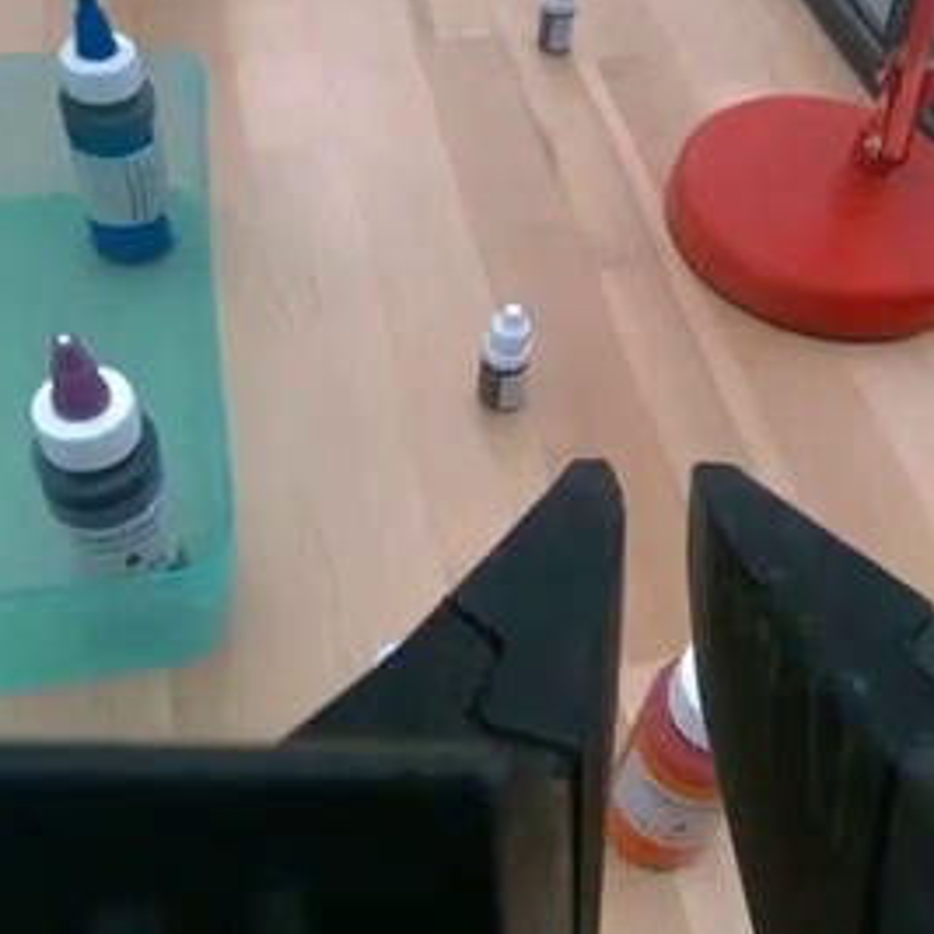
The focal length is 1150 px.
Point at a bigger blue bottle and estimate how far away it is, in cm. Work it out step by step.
Location: (106, 99)
Opposite edges: (68, 133), (151, 120)
Size in pixels = sqrt((151 - 68)^2 + (133 - 120)^2) = 84 px
True size: about 3.1 cm
Depth = focal length * true size / size in pixels = 1150 * 3.1 / 84 = 42.4 cm
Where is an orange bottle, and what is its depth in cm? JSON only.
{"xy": [666, 806], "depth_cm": 31.2}
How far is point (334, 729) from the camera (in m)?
0.061
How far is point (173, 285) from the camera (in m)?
0.473
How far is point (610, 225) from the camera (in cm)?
52.7
